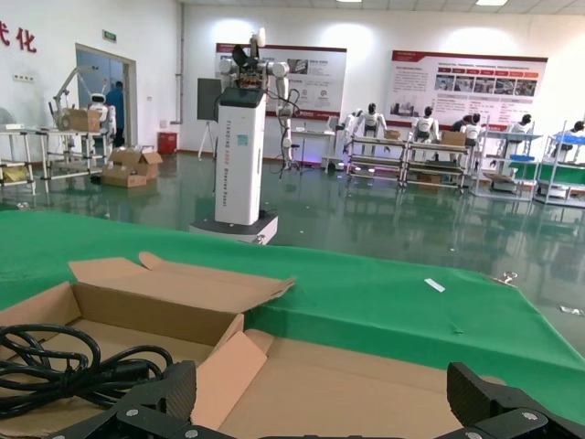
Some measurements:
1. For this photo, is the spot at [419, 34] or the lid near [366, 385] closer to the camera? Answer in a sentence.
Of the spot at [419, 34] and the lid near [366, 385], the shallower in depth is the lid near [366, 385].
2. For this photo, is the spot at [209, 127] or the spot at [350, 300] closer to the camera? Answer in a sentence.
Of the spot at [209, 127] and the spot at [350, 300], the shallower in depth is the spot at [350, 300].
3. For this photo, is the spot at [368, 106] or the spot at [159, 306] closer to the camera? Answer in a sentence.
Of the spot at [368, 106] and the spot at [159, 306], the shallower in depth is the spot at [159, 306].
4. please estimate depth for the spot at [458, 158]
(Unit: centimeters) Roughly is fine. Answer in a sentence.
The spot at [458, 158] has a depth from the camera of 569 centimetres.
5. How far into the scene is the spot at [358, 79], counting from the camera in centimeters? Roughly is fine. Answer in a sentence.
From the lens, the spot at [358, 79] is about 623 centimetres away.
6. What's the as-the-crow-flies distance from the spot at [458, 158] to the lid near [366, 385] in centimeters? Roughly is fine. Answer in a sentence.
Measured in 3D, the distance from the spot at [458, 158] to the lid near [366, 385] is 598 centimetres.
7. Find the real distance, not the image one, between the spot at [358, 79] and the spot at [350, 300]. (Unit: centimeters) Roughly is fine. Answer in a sentence.
The spot at [358, 79] and the spot at [350, 300] are 630 centimetres apart.
